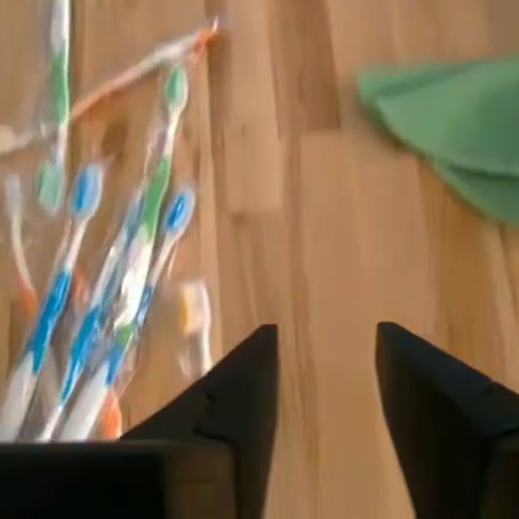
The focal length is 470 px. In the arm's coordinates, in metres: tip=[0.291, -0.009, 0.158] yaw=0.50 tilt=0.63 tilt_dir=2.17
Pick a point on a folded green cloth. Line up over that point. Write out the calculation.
Folded green cloth: at (512, 137)
Going straight down, the gripper lands at: (330, 365)
Gap right in the picture ~ 0.111 m
Gap up in the picture ~ 0.133 m
Picture right, in the arm's axes = (cos(yaw), sin(yaw)) = (cos(0.50), sin(0.50)) = (0.878, 0.479)
Picture up, in the arm's axes = (-sin(yaw), cos(yaw)) = (-0.479, 0.878)
Move = gap right * picture right + gap up * picture up = 0.111 * (0.878, 0.479) + 0.133 * (-0.479, 0.878) = (0.034, 0.170) m
Target = tip + move = (0.291, -0.009) + (0.034, 0.170) = (0.325, 0.161) m
Length of the move = sqrt(0.034**2 + 0.170**2) = 0.173 m
Lined up before the move (within 0.02 m)? 0.173 >= 0.02, so no
